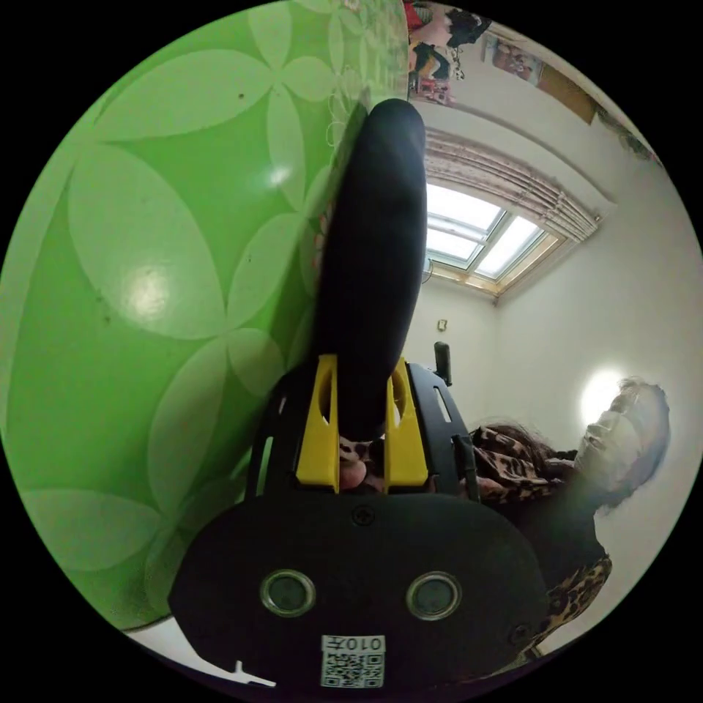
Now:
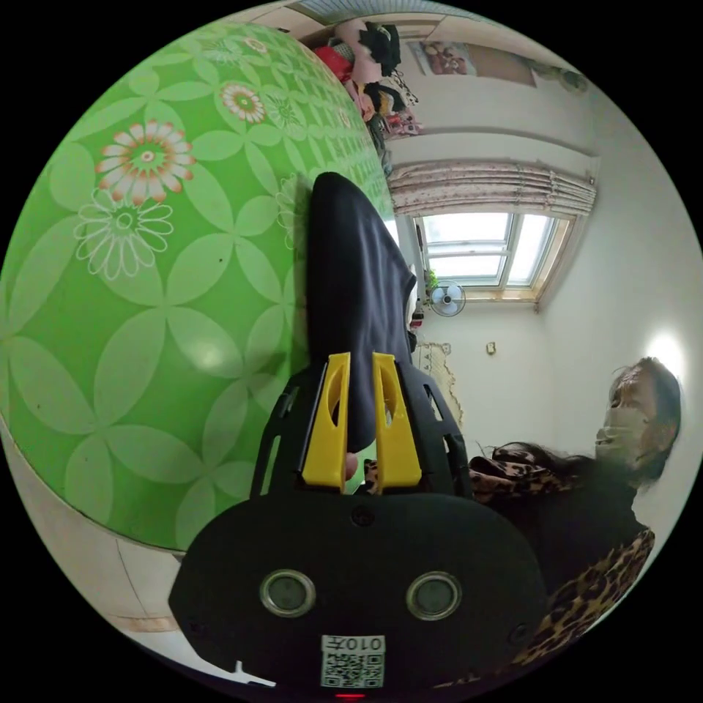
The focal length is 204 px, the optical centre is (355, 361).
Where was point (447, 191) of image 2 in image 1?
[451, 166]
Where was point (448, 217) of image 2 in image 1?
[441, 191]
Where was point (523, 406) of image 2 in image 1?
[459, 386]
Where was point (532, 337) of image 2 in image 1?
[484, 326]
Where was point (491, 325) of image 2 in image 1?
[448, 304]
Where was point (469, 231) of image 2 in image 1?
[456, 210]
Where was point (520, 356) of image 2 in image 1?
[467, 340]
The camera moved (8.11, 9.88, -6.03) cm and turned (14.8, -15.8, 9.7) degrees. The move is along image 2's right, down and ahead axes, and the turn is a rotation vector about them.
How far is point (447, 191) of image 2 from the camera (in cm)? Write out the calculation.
Same point in image 1: (451, 166)
Lens distortion: too large to triangulate
Depth ≈ 195.3 cm
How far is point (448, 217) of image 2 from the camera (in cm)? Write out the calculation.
Same point in image 1: (441, 191)
Lens distortion: too large to triangulate
Depth ≈ 278.3 cm
